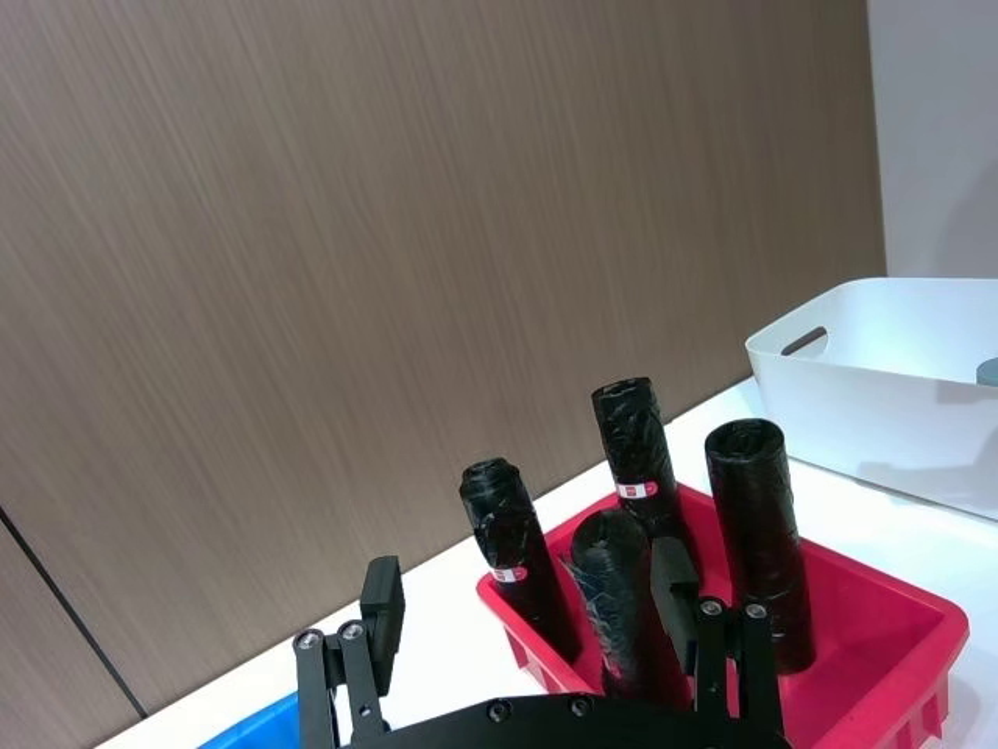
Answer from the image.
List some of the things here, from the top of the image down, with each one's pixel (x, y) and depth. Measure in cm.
- white plastic bin: [874, 379]; 46.5 cm
- black wrapped cylinder: [627, 411]; 43.4 cm
- black wrapped cylinder: [747, 462]; 32.5 cm
- black wrapped cylinder: [499, 507]; 39.1 cm
- black wrapped cylinder: [610, 553]; 28.8 cm
- red plastic basket: [888, 646]; 35.2 cm

